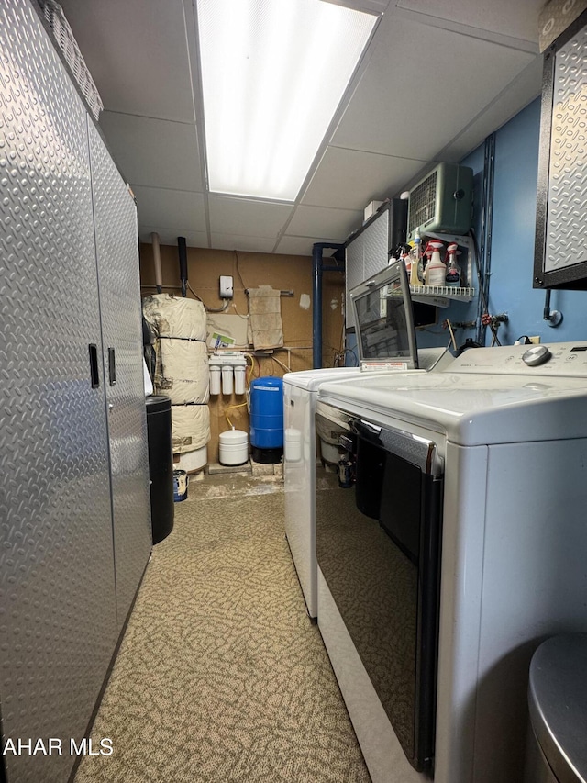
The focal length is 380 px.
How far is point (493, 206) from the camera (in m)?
1.71
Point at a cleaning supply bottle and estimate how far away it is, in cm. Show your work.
Position in the image: (415, 259)
Endpoints: (415, 285), (418, 228)
Size in pixels = √((418 − 415)² + (285 − 228)²) = 57 px
Actual size ≈ 27.2 cm
Depth = focal length × actual size ÷ size in pixels = 380 × 27.2 ÷ 57 = 181.3 cm
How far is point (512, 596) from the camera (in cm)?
80.9
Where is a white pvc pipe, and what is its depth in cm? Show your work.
Position in the image: (157, 262)
Endpoints: (153, 231), (160, 293)
Size in pixels = √((160 − 153)² + (293 − 231)²) = 62 px
Actual size ≈ 45.6 cm
Depth = focal length × actual size ÷ size in pixels = 380 × 45.6 ÷ 62 = 279.5 cm
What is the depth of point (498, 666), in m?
0.81
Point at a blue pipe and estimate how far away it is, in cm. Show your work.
Position in the image: (318, 301)
Endpoints: (315, 369), (321, 242)
Size in pixels = √((321 − 315)² + (369 − 242)²) = 127 px
Actual size ≈ 103.4 cm
Depth = focal length × actual size ÷ size in pixels = 380 × 103.4 ÷ 127 = 309.4 cm
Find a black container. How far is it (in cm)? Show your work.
Position in the image: (160, 464)
Endpoints: (158, 395), (161, 540)
Size in pixels = √((161 − 158)² + (540 − 395)²) = 145 px
Actual size ≈ 73.0 cm
Depth = focal length × actual size ÷ size in pixels = 380 × 73.0 ÷ 145 = 191.3 cm
